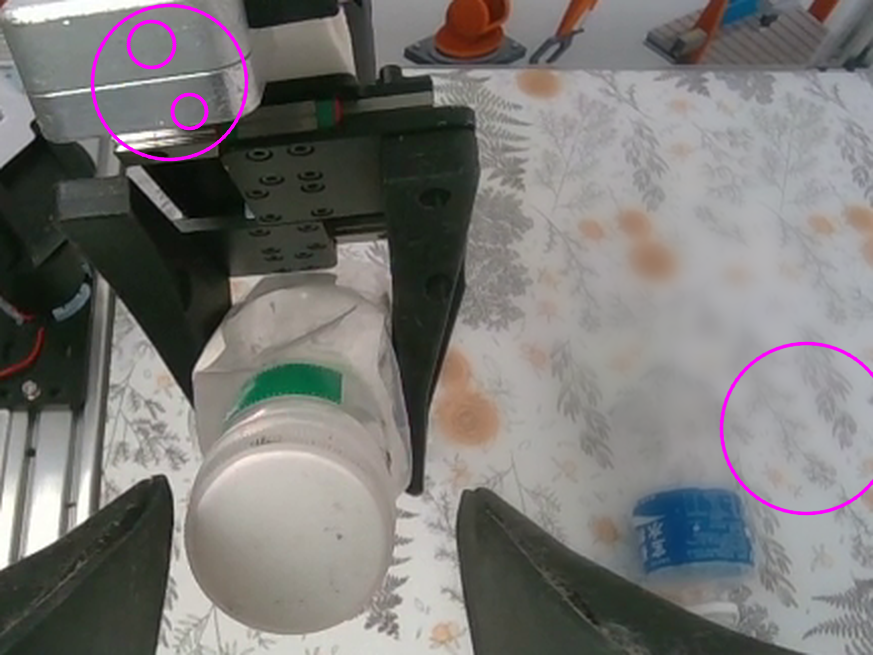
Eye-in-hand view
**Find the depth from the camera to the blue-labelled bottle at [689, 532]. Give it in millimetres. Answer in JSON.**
{"value_mm": 470}

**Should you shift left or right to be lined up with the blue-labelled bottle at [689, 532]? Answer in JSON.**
{"value": "right"}

